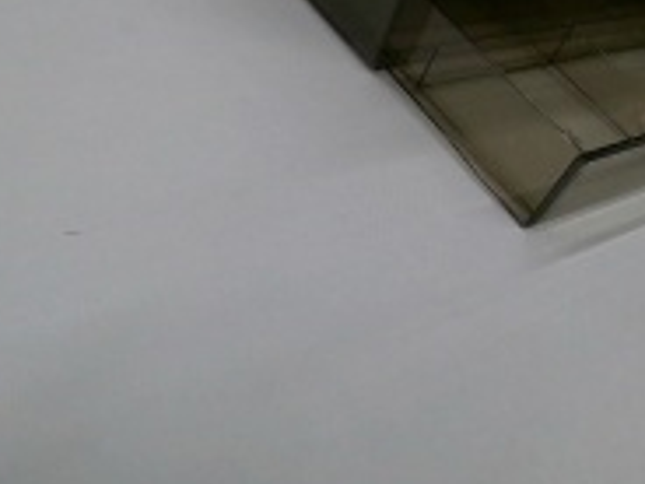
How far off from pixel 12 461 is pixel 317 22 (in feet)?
0.640

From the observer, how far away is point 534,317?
21.1 centimetres

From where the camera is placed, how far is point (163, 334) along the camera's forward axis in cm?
17.2

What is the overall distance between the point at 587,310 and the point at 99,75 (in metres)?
0.158

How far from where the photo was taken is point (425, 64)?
259 millimetres

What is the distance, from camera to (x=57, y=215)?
0.610 ft

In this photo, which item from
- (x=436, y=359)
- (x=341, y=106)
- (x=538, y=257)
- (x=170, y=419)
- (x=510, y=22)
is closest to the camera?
(x=170, y=419)

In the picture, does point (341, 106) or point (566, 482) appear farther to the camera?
point (341, 106)

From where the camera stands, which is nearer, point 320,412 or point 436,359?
point 320,412

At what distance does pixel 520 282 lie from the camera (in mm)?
219

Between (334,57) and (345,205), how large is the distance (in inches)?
2.93

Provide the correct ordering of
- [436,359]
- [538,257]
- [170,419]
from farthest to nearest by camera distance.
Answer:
[538,257] > [436,359] > [170,419]

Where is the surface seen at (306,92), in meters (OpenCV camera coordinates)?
(-0.005, -0.049, 0.251)

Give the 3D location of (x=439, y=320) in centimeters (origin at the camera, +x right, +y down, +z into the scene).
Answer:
(3.0, 2.1, 20.0)

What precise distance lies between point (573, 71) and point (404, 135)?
10.3 cm

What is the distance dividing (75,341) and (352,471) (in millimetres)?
66

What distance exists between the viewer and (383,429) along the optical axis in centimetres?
17.3

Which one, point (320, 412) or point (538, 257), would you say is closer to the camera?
point (320, 412)

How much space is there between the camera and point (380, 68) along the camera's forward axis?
0.886ft

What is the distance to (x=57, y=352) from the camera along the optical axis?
161mm

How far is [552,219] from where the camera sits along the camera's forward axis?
9.57 inches

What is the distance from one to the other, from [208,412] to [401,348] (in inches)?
2.08

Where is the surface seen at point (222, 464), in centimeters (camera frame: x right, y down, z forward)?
(-2.1, 4.6, 15.5)
